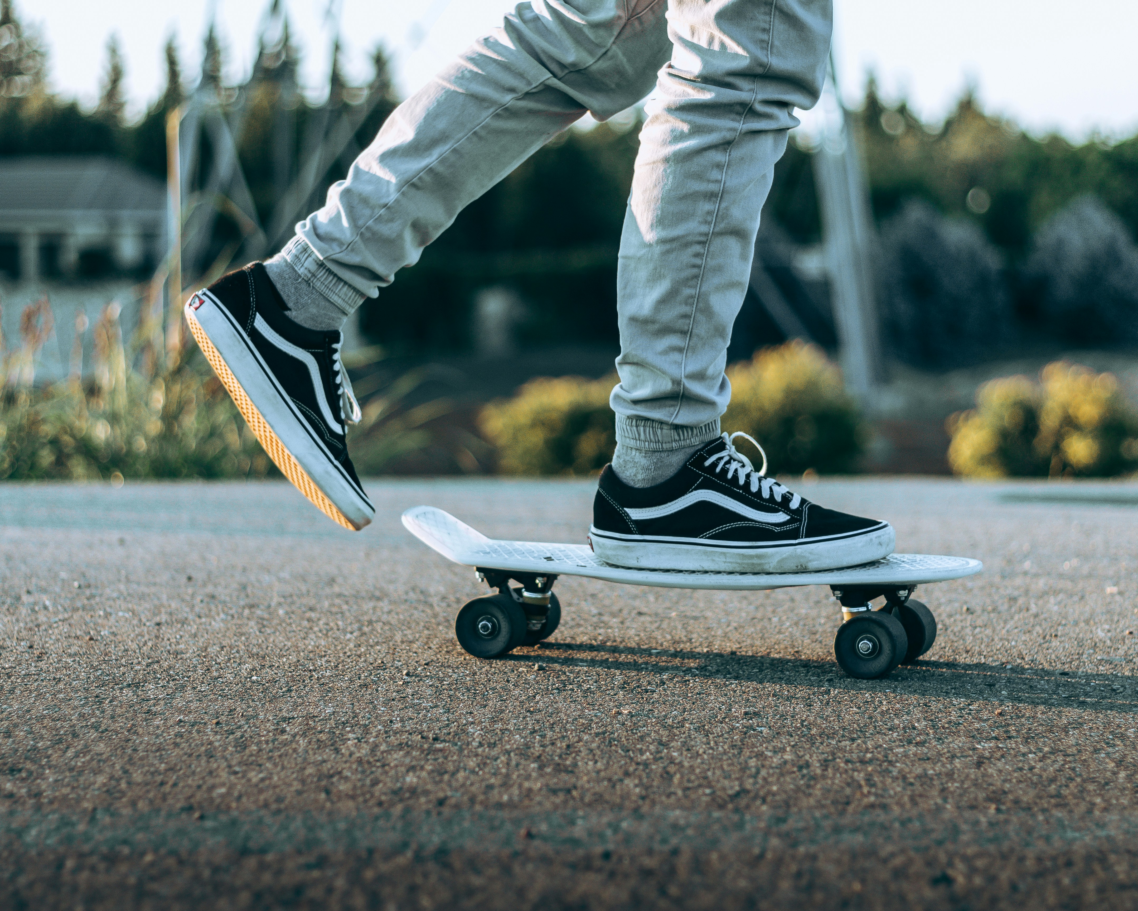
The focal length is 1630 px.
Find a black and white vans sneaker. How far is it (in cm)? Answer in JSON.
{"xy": [726, 522], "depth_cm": 157.2}
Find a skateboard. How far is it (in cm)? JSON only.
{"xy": [544, 565], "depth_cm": 158.9}
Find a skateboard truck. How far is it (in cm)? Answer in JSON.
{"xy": [867, 594], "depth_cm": 157.0}
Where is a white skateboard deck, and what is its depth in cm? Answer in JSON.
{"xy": [590, 565], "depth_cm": 158.8}
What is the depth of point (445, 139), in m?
1.57
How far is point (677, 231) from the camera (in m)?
1.53
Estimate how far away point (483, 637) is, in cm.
157.4
